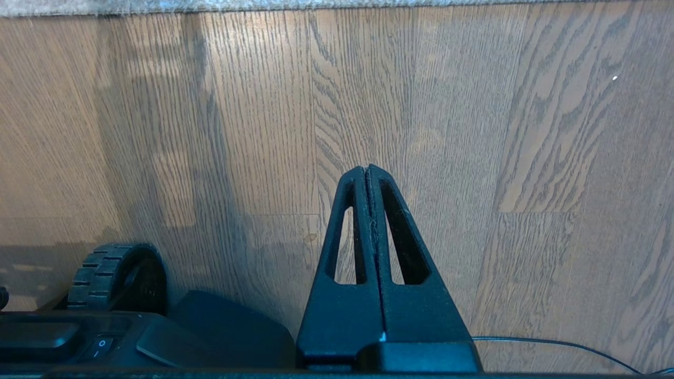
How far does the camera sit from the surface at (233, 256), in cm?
approx. 53 centimeters

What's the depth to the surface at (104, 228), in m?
approx. 0.52 meters

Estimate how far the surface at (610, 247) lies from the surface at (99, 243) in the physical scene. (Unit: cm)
approx. 78 centimeters

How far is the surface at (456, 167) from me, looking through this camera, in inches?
approx. 18 inches

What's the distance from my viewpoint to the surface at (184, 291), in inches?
approx. 22 inches

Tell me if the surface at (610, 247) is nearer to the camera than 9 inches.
no

